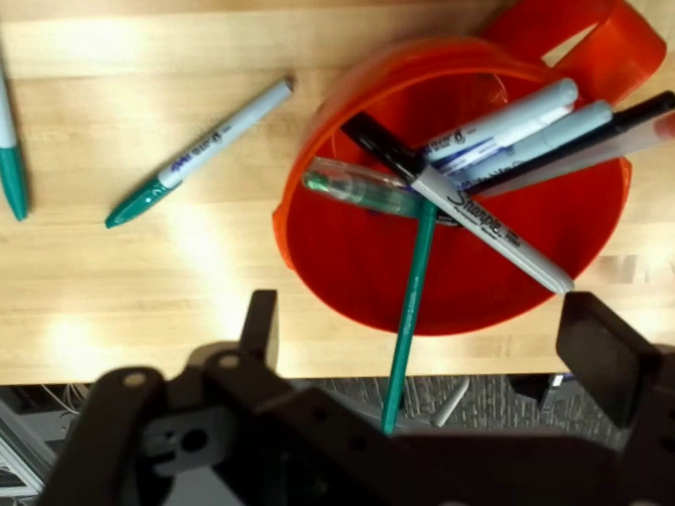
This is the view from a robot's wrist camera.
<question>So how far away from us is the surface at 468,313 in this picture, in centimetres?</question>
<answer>25.4 cm</answer>
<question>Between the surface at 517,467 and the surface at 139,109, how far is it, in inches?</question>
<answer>9.7 in</answer>
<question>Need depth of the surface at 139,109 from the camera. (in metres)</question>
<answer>0.263 m</answer>
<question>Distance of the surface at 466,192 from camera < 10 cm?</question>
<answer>No</answer>
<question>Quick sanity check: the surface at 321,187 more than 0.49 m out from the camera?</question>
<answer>No</answer>
